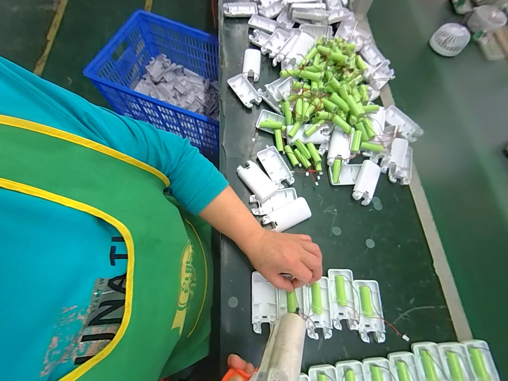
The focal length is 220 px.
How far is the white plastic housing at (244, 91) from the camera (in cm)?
52.3
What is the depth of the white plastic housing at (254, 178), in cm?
44.4
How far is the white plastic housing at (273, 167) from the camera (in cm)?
46.0
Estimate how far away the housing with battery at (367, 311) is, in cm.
38.0
